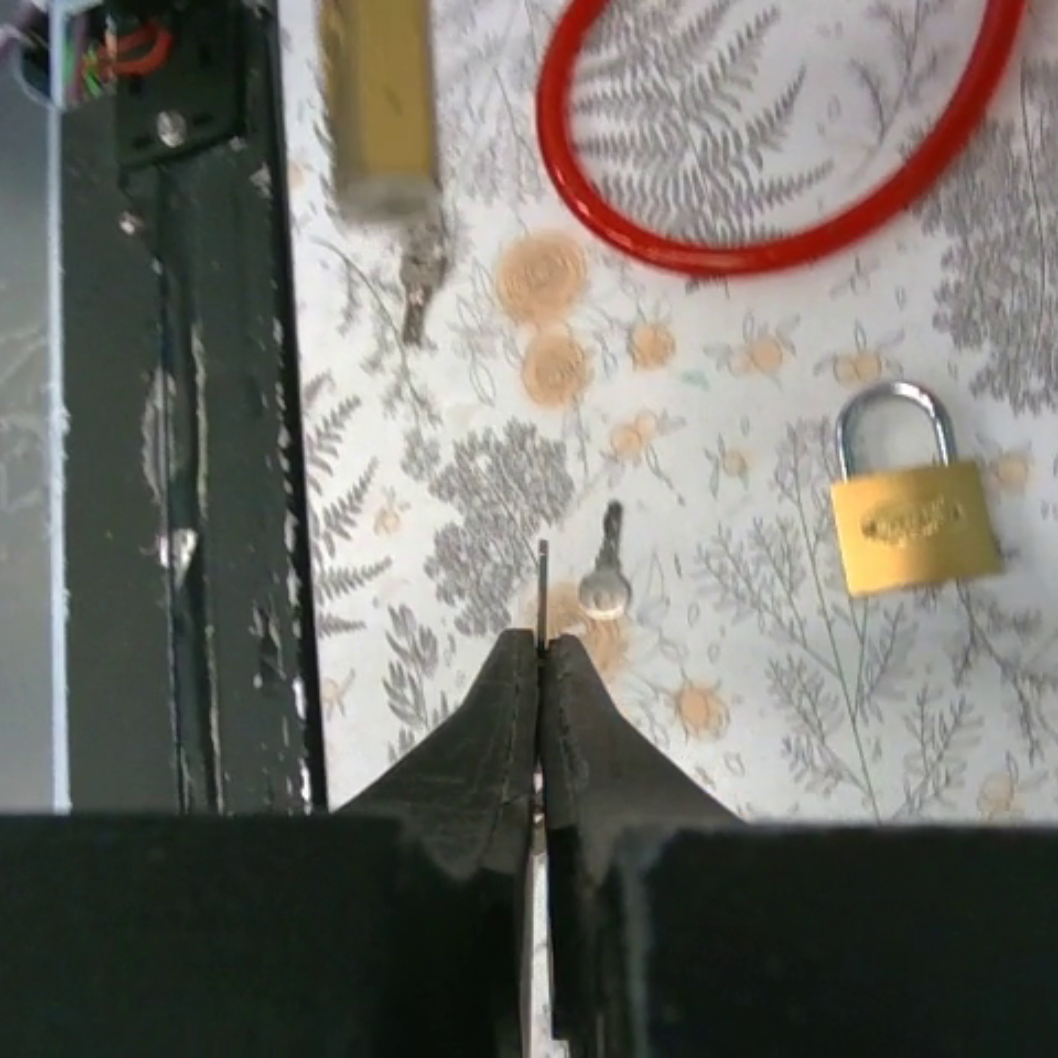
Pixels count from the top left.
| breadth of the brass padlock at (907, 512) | 4.8 centimetres. |
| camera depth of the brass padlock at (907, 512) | 31.2 centimetres. |
